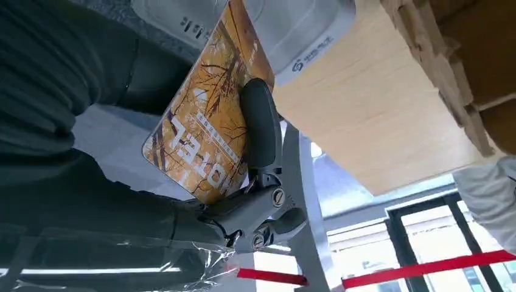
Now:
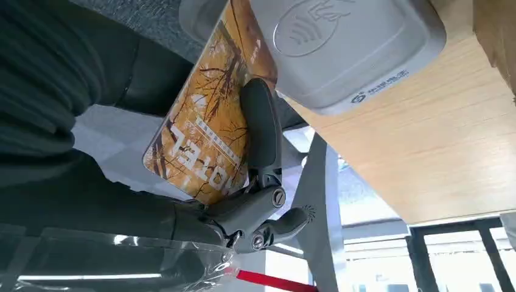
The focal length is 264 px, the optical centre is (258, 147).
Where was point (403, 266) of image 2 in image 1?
[386, 250]
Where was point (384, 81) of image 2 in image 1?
[315, 48]
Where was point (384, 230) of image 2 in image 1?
[364, 217]
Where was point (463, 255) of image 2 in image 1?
[439, 230]
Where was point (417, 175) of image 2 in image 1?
[371, 143]
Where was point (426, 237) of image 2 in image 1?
[403, 218]
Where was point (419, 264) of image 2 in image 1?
[400, 247]
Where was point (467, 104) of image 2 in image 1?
[394, 69]
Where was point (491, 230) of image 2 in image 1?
[458, 203]
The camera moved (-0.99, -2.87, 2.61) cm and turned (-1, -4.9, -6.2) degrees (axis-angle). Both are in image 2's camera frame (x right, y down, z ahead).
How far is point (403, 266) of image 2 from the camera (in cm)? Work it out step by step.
Same point in image 1: (386, 250)
Lens distortion: small
Corrected for the turn = (386, 250) rotated by (1, 4.9, 6.2) degrees = (402, 264)
Parallax in y = 264 - 266 = -2 px, too small to triangulate
Depth ≈ 357.2 cm
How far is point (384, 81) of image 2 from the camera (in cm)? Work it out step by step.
Same point in image 1: (315, 48)
Lens distortion: small
Corrected for the turn = (315, 48) rotated by (1, 4.9, 6.2) degrees = (351, 48)
Parallax in x = 351 - 384 = -33 px
Pixels from centre = 351 - 258 = 93 px
Depth = (focal length · move right - pixels from centre · move ahead) / parallax = (264 · (-0.99) - 93 · 2.61) / (-33) = (-261.36 - 242.73) / (-33) = -504.09 / (-33) = 15.3 cm
